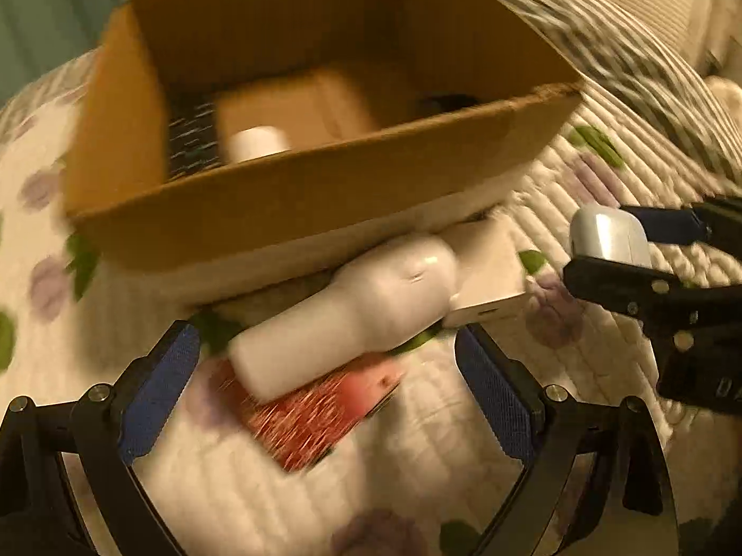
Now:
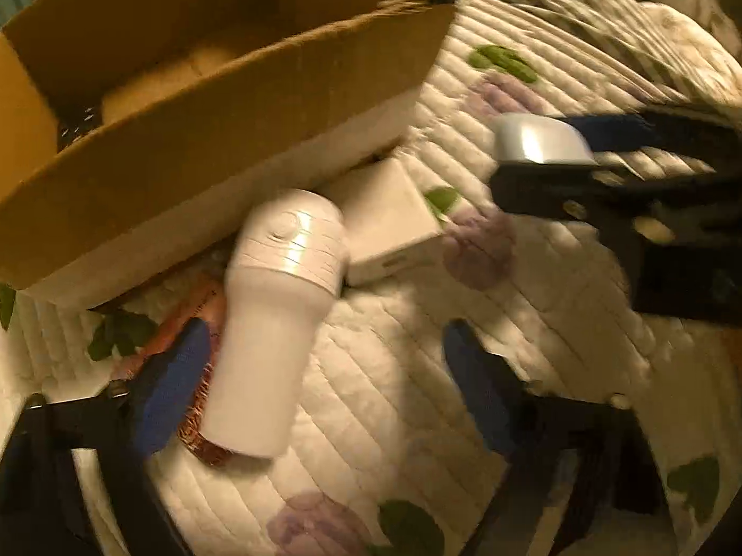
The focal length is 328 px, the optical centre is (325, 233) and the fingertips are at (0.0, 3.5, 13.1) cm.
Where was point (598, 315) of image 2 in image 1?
[640, 386]
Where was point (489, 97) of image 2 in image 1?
[580, 174]
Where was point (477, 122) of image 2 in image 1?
[568, 195]
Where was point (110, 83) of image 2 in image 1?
[223, 84]
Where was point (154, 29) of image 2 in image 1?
[281, 44]
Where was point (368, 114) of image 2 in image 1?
[492, 179]
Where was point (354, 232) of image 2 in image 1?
[457, 281]
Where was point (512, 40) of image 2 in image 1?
[606, 124]
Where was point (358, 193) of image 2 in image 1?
[463, 245]
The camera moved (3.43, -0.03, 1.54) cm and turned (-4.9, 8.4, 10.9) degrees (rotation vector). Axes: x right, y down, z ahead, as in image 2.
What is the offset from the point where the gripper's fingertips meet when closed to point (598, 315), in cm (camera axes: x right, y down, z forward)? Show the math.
Match in image 1: (640, 386)
Lens distortion: too large to triangulate
Depth ≈ 11.8 cm
Right of the camera ≈ 13.7 cm
Down from the camera ≈ 4.1 cm
Offset = (right, down, depth) − fingertips = (13.7, 4.1, 11.8) − (0.0, 3.5, 13.1) = (13.7, 0.6, -1.3) cm
Is that point where the fingertips would close? no
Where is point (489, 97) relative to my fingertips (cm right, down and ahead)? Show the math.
Match in image 1: (580, 174)
Lens distortion: too large to triangulate
Depth ≈ 17.6 cm
Right of the camera ≈ 10.4 cm
Down from the camera ≈ -8.6 cm
Offset = (right, down, depth) − fingertips = (10.4, -8.6, 17.6) − (0.0, 3.5, 13.1) = (10.4, -12.1, 4.5) cm
Is that point where the fingertips would close? no
